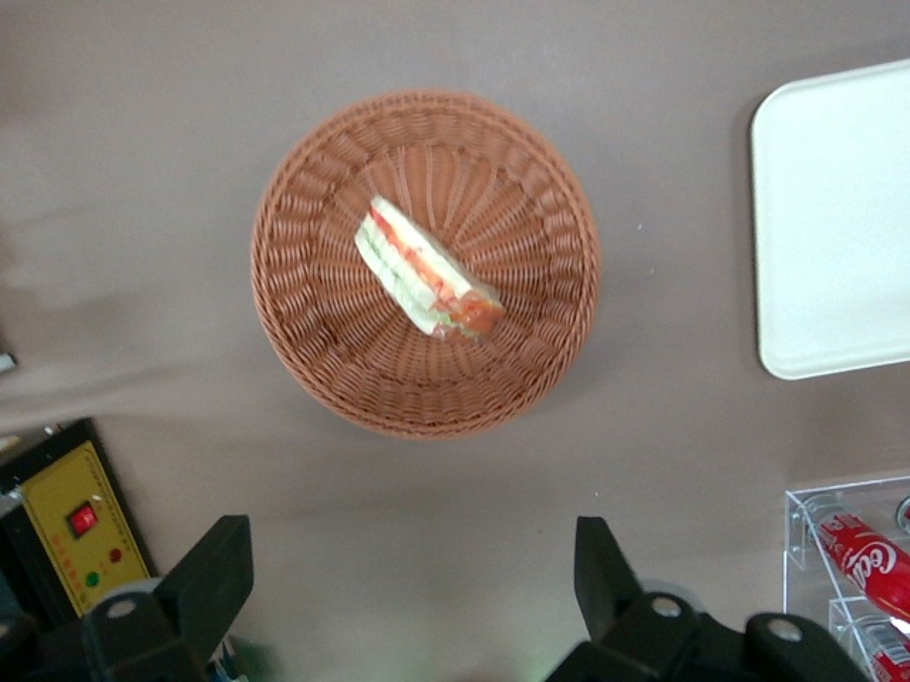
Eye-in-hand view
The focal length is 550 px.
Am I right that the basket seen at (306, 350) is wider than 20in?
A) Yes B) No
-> B
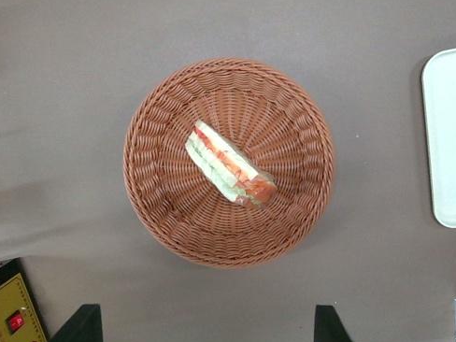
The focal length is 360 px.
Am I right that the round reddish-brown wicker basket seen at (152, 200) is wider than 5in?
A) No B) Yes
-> B
